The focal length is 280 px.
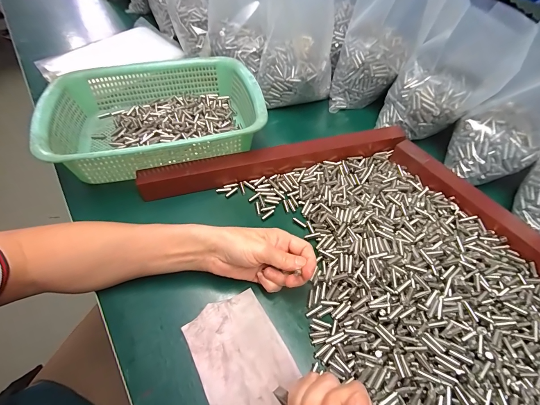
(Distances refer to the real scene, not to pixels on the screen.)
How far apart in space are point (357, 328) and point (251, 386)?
117mm

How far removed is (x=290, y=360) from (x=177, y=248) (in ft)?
0.53

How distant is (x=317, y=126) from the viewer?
54.0 centimetres

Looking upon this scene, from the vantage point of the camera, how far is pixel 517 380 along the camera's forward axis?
26.7 centimetres

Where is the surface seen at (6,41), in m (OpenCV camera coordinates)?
(-1.724, -1.051, 1.860)

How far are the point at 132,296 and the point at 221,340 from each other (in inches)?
4.45

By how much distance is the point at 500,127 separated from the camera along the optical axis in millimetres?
391

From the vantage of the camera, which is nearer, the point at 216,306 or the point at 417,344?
the point at 417,344

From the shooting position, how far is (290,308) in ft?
1.05

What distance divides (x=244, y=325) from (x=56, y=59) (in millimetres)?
612

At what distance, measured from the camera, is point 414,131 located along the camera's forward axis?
46.4cm

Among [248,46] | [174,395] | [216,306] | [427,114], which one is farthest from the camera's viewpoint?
[248,46]

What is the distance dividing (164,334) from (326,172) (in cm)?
29.8

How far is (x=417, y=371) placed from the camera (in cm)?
26.2

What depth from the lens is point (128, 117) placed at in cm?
48.5

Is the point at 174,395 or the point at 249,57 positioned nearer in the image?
the point at 174,395

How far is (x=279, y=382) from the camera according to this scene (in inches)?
10.84

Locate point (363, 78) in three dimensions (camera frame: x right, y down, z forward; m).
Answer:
(0.159, -0.212, 0.485)

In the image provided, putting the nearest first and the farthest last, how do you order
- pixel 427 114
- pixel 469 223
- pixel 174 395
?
pixel 174 395 < pixel 469 223 < pixel 427 114

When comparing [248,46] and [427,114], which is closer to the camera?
[427,114]

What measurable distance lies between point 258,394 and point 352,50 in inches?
20.27

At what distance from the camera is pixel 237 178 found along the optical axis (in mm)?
420

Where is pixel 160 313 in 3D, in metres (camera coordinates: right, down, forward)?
(-0.121, 0.122, 0.313)
